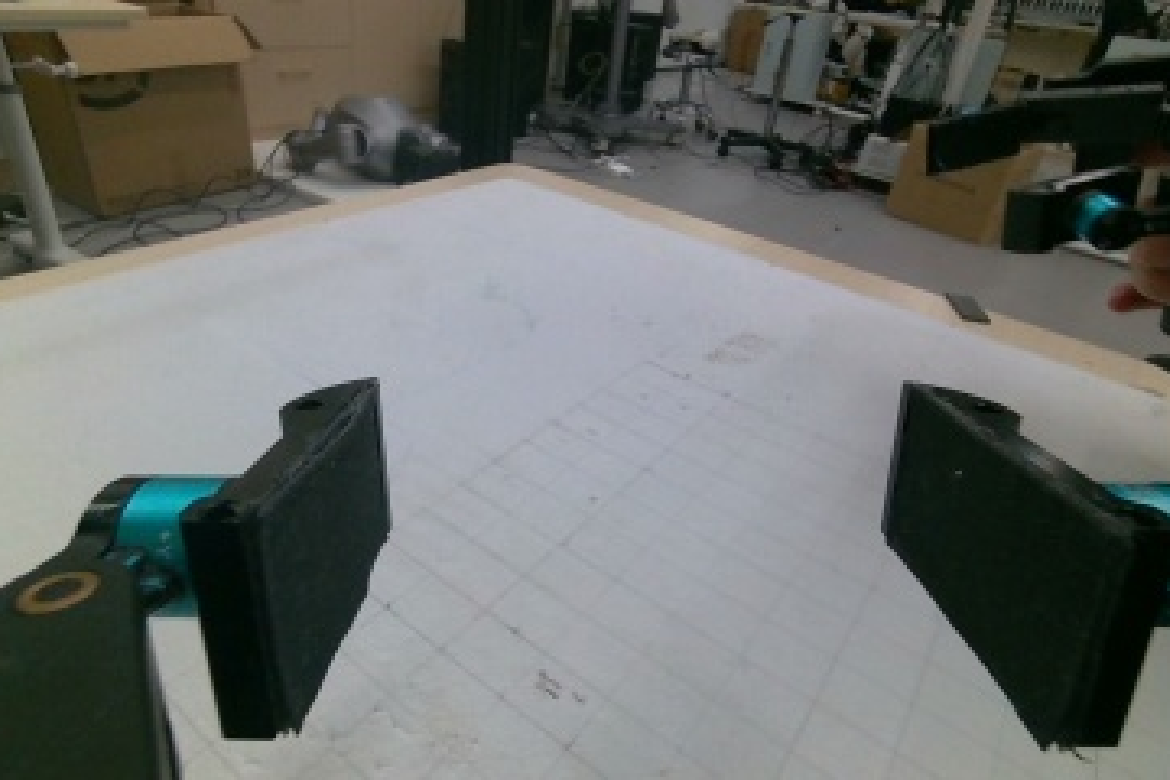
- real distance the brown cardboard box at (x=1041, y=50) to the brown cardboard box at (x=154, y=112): 5.136 m
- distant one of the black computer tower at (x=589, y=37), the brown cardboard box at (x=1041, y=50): the brown cardboard box
